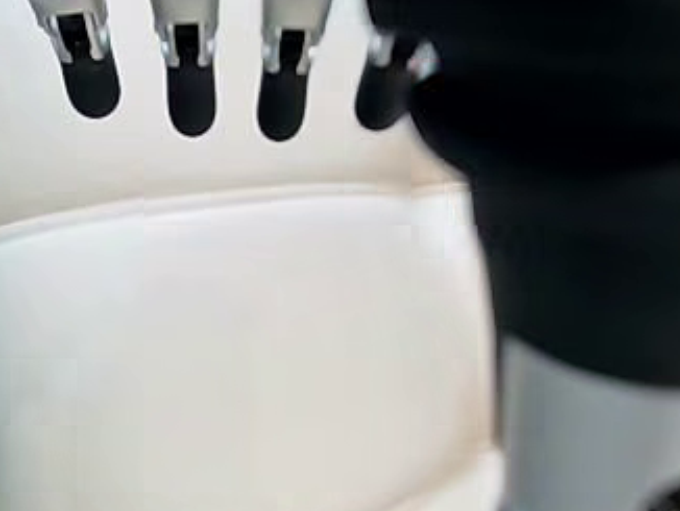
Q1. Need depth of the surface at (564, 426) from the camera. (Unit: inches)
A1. 2.9 in

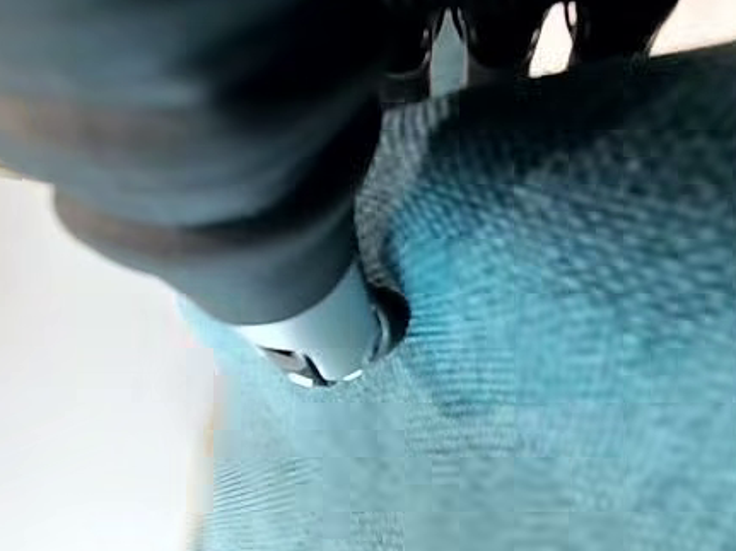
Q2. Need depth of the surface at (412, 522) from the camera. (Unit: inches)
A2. 4.4 in

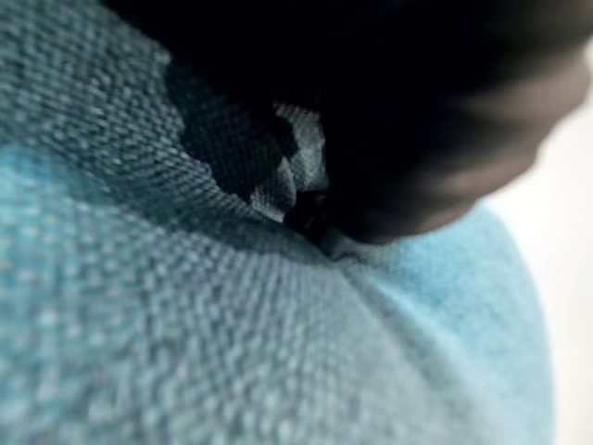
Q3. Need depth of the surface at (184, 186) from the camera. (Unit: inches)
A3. 3.2 in

